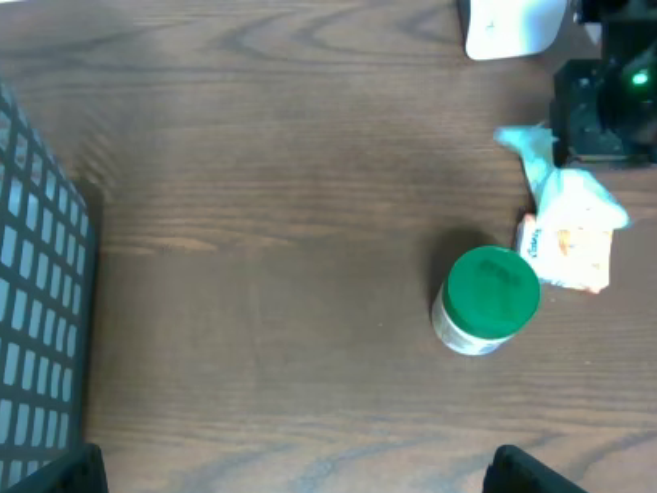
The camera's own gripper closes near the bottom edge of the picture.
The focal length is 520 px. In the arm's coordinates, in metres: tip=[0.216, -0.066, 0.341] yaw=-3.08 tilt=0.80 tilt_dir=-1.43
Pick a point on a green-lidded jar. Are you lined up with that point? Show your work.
Green-lidded jar: pixel (489, 296)
Going straight down, the gripper lands at: (324, 476)
Offset right in the picture ≈ 0.120 m
Offset up in the picture ≈ 0.122 m
Picture right, in the arm's axes = (cos(yaw), sin(yaw)) = (cos(-3.08), sin(-3.08)) = (-0.998, -0.062)
Picture up, in the arm's axes = (-sin(yaw), cos(yaw)) = (0.062, -0.998)
Move = offset right · picture right + offset up · picture up = 0.120 · (-0.998, -0.062) + 0.122 · (0.062, -0.998) = (-0.112, -0.129) m
Target = tip + move = (0.216, -0.066) + (-0.112, -0.129) = (0.104, -0.195) m
Length of the move = √((-0.112)² + (-0.129)²) = 0.171 m
Lined up (within 0.02 m)? 0.171 ≥ 0.02, so no
